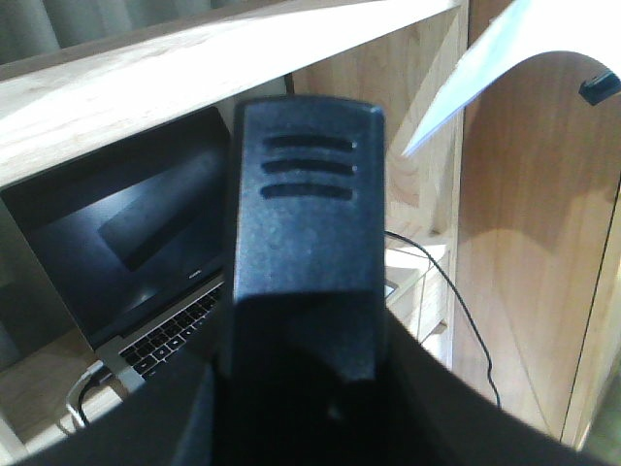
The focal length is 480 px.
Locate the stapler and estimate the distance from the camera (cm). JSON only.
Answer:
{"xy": [307, 244], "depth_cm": 9.3}

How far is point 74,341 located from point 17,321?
8.5cm

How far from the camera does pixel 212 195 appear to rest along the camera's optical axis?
2.319ft

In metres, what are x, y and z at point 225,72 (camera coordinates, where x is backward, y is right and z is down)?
(-0.368, -0.054, -0.109)

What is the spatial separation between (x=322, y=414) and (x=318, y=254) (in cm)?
2.9

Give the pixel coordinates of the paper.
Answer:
(495, 68)

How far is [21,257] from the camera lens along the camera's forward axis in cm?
61.7

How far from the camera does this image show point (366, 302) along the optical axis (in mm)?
94

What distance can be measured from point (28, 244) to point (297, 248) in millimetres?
569

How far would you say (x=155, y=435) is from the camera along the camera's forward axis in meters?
0.068

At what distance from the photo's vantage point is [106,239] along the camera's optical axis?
615 mm

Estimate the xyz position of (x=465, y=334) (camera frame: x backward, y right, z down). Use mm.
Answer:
(-855, 299, 213)

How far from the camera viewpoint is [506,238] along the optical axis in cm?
70.8

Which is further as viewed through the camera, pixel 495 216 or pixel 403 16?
pixel 495 216

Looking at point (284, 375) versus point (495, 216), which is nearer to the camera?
point (284, 375)

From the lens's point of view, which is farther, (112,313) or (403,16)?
(112,313)

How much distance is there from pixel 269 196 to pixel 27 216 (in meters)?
0.557

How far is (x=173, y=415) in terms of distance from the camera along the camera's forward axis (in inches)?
2.94

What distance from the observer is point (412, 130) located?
2.280 ft
